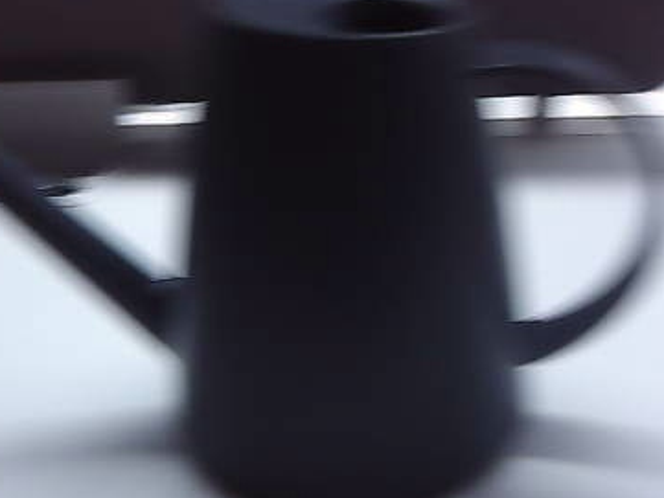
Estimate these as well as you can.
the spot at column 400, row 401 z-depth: 291 millimeters.
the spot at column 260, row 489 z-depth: 314 millimeters.
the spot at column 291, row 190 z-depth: 263 millimeters.
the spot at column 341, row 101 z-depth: 251 millimeters.
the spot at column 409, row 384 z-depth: 290 millimeters.
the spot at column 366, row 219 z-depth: 265 millimeters.
